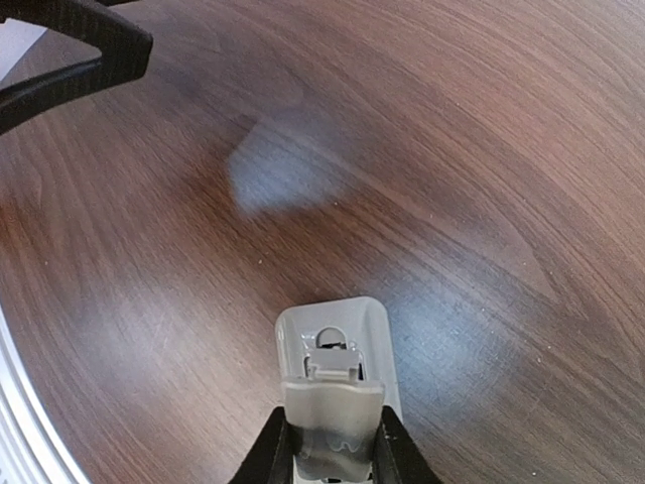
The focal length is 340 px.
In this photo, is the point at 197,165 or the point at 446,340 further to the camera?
the point at 197,165

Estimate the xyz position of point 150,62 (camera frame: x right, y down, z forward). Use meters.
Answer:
(-0.145, -0.146, 0.229)

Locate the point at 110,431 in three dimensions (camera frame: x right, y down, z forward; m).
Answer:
(-0.128, 0.112, 0.151)

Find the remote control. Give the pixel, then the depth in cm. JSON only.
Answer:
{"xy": [333, 323], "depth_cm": 13.6}

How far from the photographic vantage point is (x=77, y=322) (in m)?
0.173

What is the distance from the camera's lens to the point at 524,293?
0.148 m

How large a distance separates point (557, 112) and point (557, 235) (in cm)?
8.5

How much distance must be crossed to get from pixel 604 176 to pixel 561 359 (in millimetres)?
112

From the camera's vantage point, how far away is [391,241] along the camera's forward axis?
0.164m

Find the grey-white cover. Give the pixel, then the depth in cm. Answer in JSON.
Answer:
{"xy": [332, 403], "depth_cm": 7.0}

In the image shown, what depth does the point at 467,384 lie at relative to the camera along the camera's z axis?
140mm

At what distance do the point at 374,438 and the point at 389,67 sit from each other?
0.201m

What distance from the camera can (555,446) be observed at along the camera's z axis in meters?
0.123

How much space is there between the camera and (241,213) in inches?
7.01

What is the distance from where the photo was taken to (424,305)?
153 mm

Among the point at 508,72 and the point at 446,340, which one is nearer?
the point at 446,340

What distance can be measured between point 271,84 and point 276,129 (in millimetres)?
38

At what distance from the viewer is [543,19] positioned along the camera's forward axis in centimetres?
19.8

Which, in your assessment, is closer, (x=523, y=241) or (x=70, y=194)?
(x=523, y=241)
